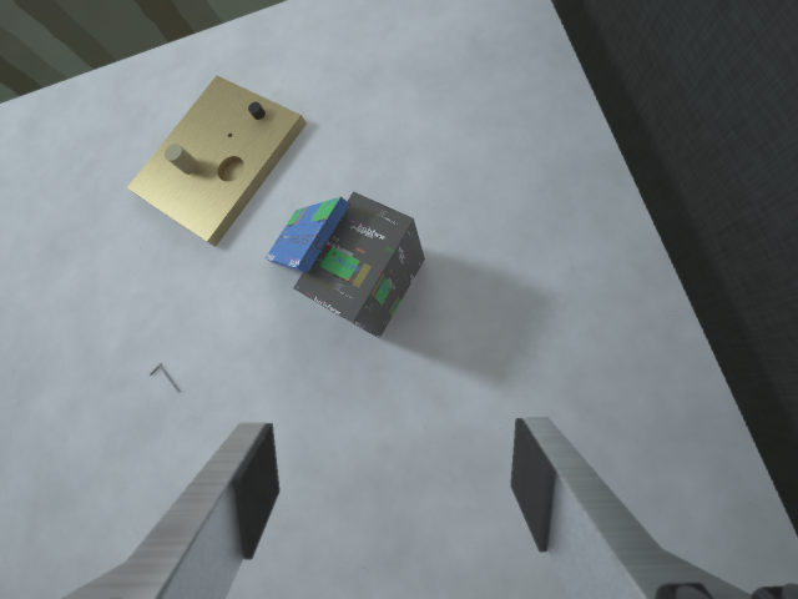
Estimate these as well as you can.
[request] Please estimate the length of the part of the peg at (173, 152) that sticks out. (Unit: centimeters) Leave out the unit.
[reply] 2.7
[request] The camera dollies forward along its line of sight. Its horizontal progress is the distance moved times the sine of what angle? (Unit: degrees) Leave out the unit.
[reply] 17
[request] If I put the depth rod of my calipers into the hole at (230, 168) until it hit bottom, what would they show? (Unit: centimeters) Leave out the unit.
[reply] 1.0
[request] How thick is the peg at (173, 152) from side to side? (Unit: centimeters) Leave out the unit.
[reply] 2.2
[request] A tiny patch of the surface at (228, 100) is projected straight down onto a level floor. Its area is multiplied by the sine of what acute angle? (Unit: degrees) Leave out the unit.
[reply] 90
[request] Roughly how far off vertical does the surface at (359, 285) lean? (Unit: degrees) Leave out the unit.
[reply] 90
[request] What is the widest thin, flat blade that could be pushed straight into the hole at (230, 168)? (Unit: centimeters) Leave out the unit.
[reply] 3.5
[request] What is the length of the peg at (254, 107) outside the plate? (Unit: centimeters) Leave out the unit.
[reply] 1.1
